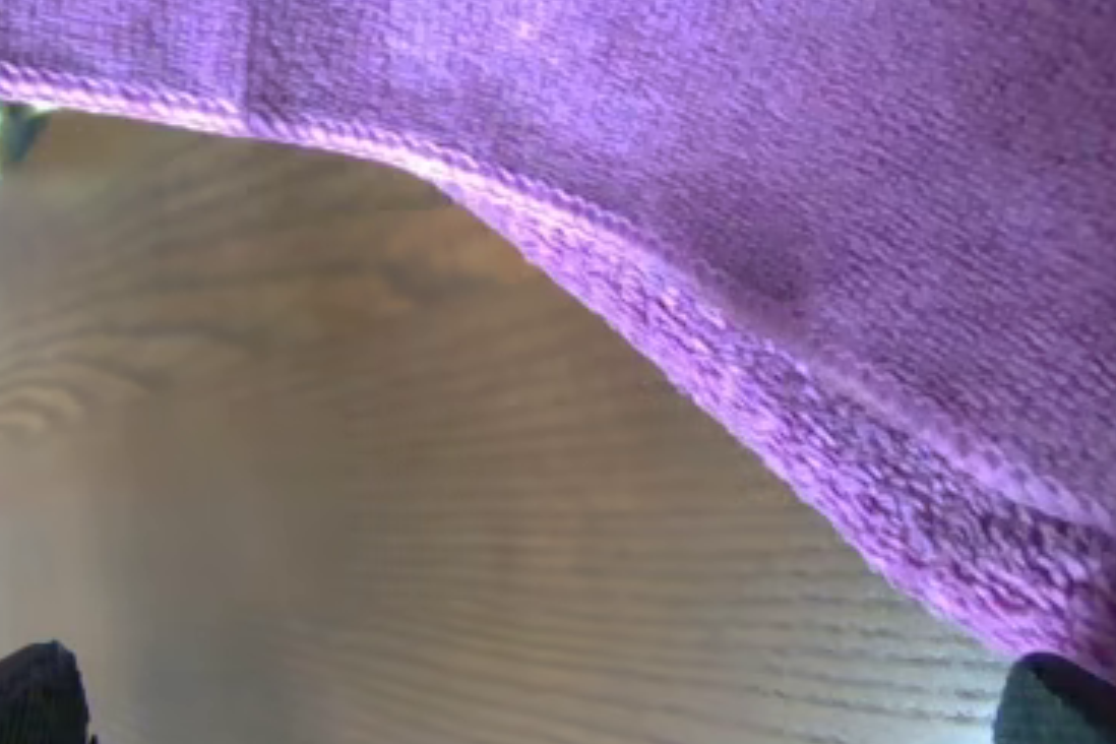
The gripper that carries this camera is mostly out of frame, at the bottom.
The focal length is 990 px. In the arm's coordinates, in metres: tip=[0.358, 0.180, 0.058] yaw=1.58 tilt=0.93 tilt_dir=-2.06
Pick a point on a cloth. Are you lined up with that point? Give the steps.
Cloth: pixel (983, 114)
Spot straight below the gripper: (902, 602)
Error right in the picture ≈ 0.017 m
Error up in the picture ≈ 0.063 m
Picture right, in the arm's axes = (cos(yaw), sin(yaw)) = (cos(1.58), sin(1.58)) = (-0.009, 1.000)
Picture up, in the arm's axes = (-sin(yaw), cos(yaw)) = (-1.000, -0.009)
Move = error right × picture right + error up × picture up = 0.017 × (-0.009, 1.000) + 0.063 × (-1.000, -0.009) = (-0.063, 0.016) m
Goal = tip + move = (0.358, 0.180) + (-0.063, 0.016) = (0.295, 0.196) m
Distance to move = √((-0.063)² + 0.016²) = 0.065 m
Lined up (within 0.02 m)? 0.065 ≥ 0.02, so no
